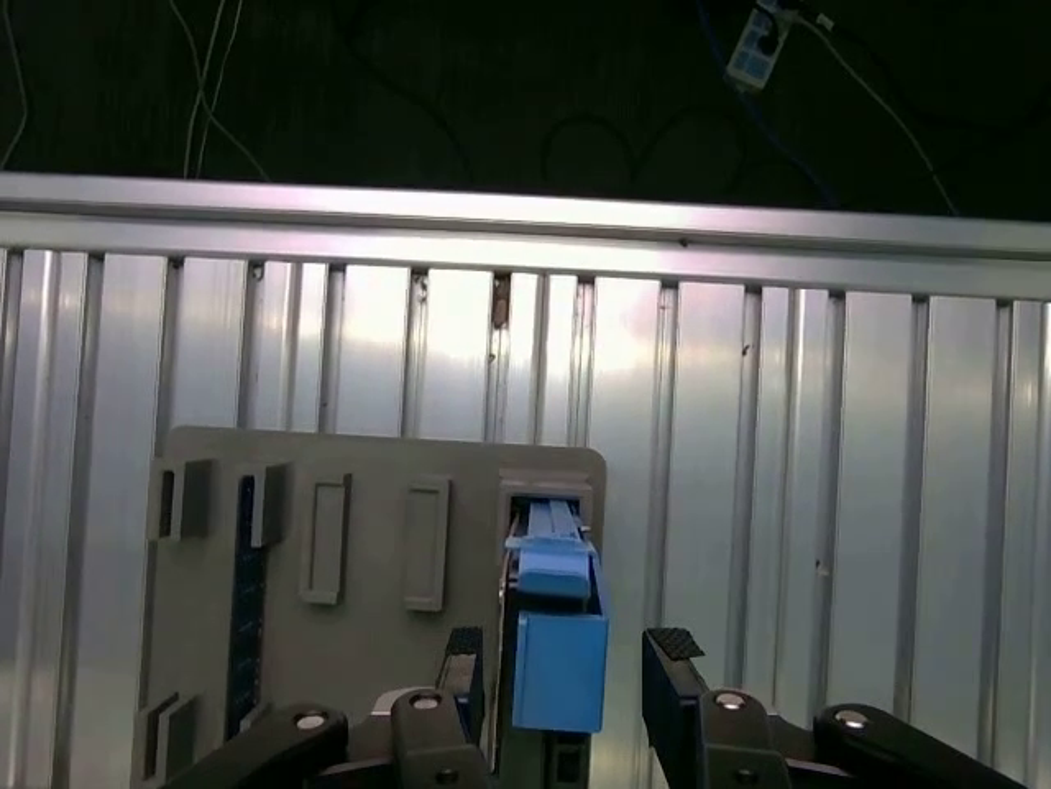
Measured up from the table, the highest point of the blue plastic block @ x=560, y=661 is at 16.0 centimeters.
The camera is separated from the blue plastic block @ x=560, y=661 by 14.8 centimeters.
